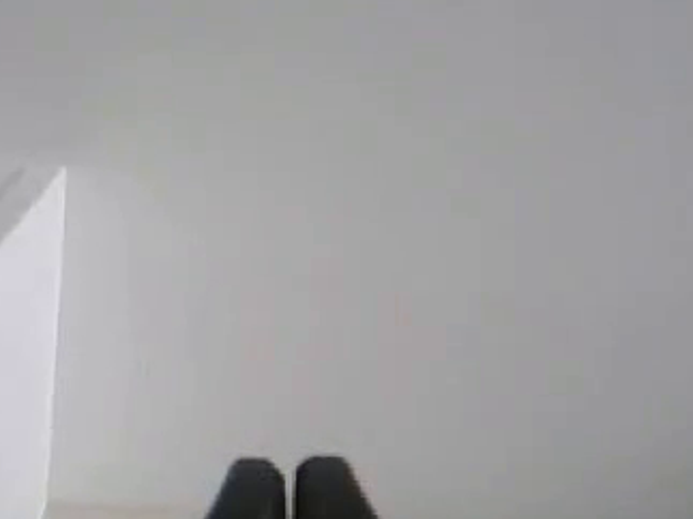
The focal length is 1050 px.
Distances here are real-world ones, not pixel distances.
- I'm wondering how far pixel (7, 245) is from pixel (539, 429).
- approximately 0.423 m
- I need to know: is pixel (408, 61) over 0.5 m from the camera? (Y/N)
- Y
- Camera distance of pixel (391, 286)?
- approximately 0.718 m
- between pixel (230, 372) and pixel (7, 245) which is further from camera
- pixel (230, 372)
- What's the 3D distance pixel (408, 61) to pixel (666, 228)?
- approximately 0.212 m
- Does pixel (666, 228) lie beyond 1 m of the camera? (Y/N)
- N
